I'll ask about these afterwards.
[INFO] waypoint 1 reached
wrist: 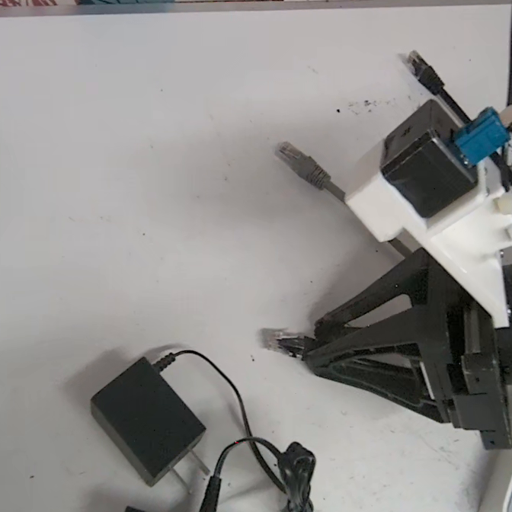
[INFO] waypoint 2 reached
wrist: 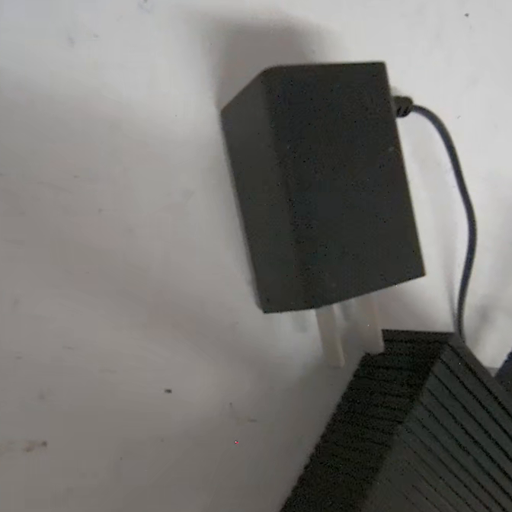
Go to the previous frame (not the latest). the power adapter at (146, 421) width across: 2.0 in.
